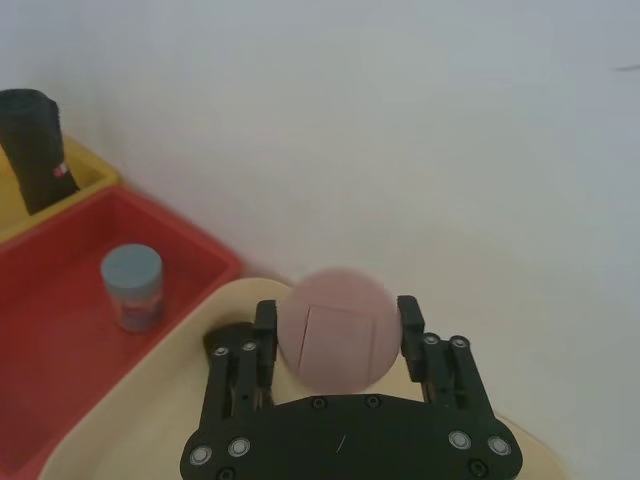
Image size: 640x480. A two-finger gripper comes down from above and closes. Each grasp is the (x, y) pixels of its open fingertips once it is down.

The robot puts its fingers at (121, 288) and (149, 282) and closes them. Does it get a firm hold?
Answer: No

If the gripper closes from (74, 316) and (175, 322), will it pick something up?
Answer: No

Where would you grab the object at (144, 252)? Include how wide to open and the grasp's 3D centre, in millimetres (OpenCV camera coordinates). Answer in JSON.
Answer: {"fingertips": [[93, 294], [174, 276]], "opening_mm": 70, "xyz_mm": [-171, 42, 360]}

